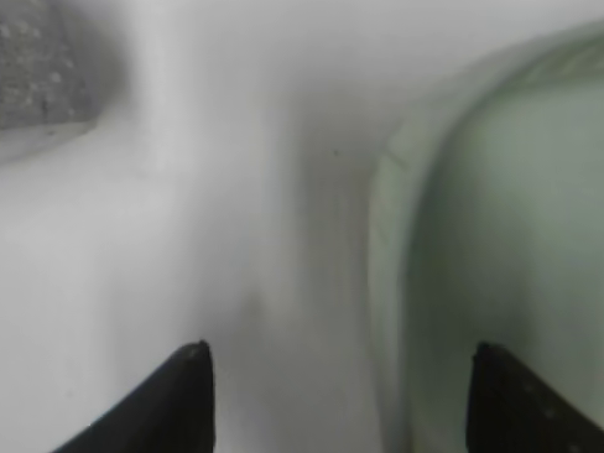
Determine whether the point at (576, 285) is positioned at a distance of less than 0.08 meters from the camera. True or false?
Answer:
false
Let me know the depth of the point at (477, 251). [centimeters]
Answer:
I'd say 17.7 centimeters.
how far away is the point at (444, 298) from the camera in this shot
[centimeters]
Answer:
Looks like 17.9 centimeters.
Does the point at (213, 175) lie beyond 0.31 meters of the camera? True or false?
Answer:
false
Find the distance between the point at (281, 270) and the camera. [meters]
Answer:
Somewhere near 0.179 meters.
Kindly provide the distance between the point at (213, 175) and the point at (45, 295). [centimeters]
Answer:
Looks like 5.8 centimeters.
